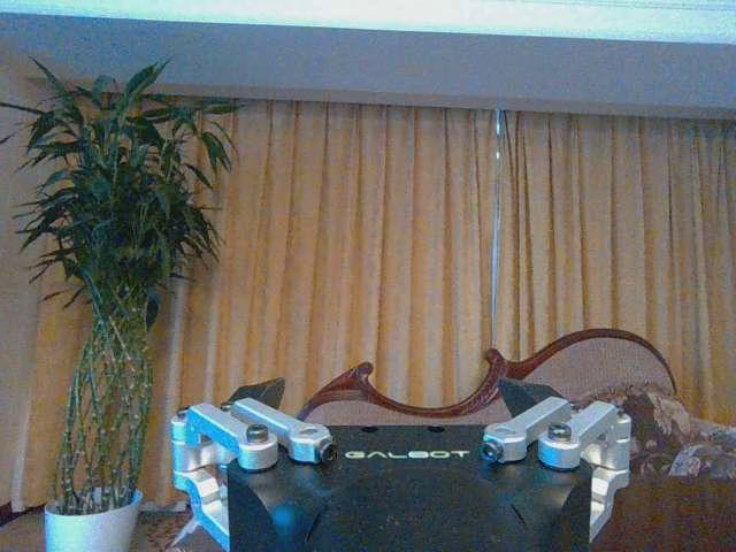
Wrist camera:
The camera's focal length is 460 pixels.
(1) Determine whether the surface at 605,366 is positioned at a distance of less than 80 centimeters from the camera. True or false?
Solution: false
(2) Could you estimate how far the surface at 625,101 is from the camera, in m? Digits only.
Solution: 2.359
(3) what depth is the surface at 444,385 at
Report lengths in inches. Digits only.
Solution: 97.4
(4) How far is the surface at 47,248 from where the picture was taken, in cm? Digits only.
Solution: 242.0
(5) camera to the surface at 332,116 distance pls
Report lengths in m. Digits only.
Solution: 2.624
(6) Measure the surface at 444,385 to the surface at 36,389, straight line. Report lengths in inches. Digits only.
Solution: 86.7
